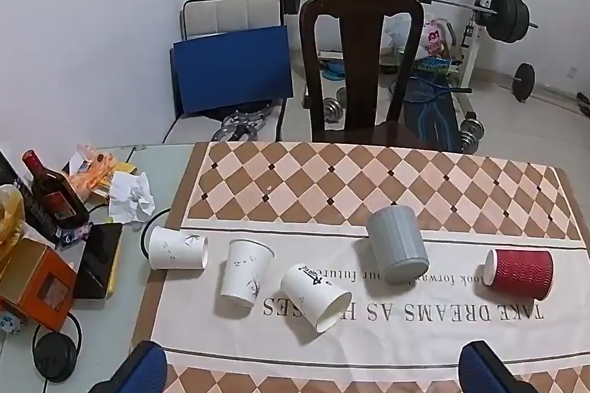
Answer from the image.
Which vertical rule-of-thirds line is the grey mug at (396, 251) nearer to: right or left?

Right.

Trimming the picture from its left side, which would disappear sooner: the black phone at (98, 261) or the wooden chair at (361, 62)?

The black phone.

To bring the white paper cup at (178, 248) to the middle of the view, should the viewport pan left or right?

Left.

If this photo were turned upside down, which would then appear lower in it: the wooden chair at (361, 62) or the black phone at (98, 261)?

The wooden chair.

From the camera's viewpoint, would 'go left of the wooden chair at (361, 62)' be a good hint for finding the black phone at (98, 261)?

Yes.

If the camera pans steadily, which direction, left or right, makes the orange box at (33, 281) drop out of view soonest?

Right.

